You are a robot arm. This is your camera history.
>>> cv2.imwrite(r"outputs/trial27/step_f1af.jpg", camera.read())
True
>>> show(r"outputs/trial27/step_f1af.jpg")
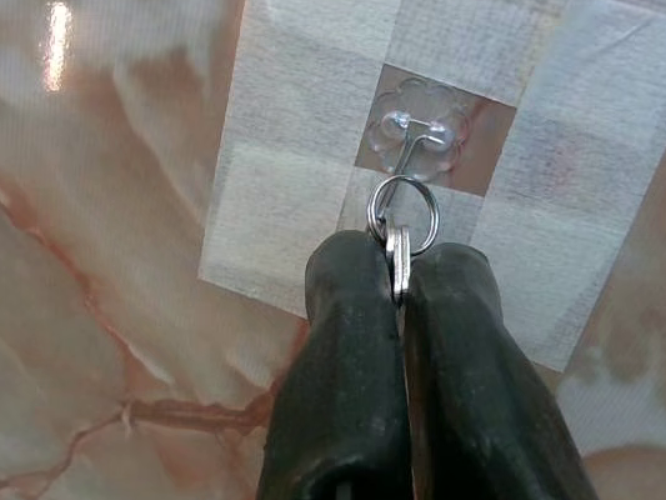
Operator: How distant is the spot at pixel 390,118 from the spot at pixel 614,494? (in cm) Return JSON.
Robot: {"value_cm": 12.0}
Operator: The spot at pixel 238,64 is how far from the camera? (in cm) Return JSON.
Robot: {"value_cm": 11.4}
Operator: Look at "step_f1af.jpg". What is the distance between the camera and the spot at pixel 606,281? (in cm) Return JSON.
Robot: {"value_cm": 11.4}
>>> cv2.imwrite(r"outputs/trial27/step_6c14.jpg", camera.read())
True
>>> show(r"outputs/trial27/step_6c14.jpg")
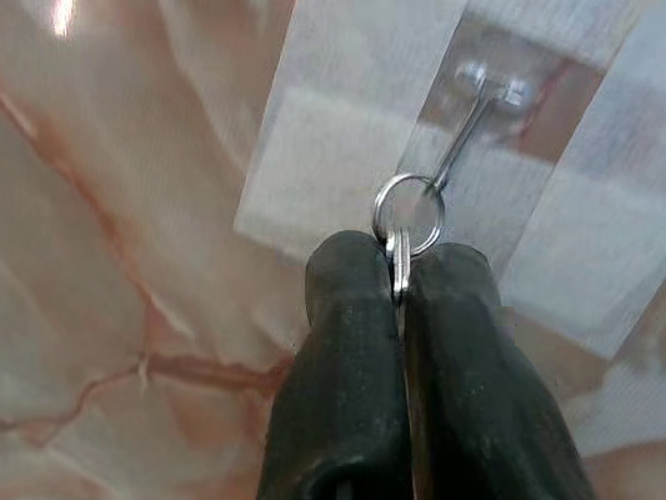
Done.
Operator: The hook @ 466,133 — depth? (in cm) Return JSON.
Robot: {"value_cm": 10.5}
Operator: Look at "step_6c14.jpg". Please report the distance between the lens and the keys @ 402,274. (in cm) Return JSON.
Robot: {"value_cm": 11.1}
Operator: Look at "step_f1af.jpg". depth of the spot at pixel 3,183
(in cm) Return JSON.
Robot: {"value_cm": 14.1}
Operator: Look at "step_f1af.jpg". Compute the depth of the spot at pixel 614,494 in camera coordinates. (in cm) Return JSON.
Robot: {"value_cm": 13.7}
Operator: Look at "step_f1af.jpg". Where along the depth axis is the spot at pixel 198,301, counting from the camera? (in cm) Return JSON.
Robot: {"value_cm": 14.2}
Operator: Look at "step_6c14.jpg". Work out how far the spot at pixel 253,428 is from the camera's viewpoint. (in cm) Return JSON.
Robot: {"value_cm": 15.8}
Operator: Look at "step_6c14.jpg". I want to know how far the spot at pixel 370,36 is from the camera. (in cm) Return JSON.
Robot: {"value_cm": 10.2}
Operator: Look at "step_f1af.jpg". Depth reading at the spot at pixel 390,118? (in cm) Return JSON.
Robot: {"value_cm": 11.1}
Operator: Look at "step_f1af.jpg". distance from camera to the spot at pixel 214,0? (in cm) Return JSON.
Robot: {"value_cm": 11.0}
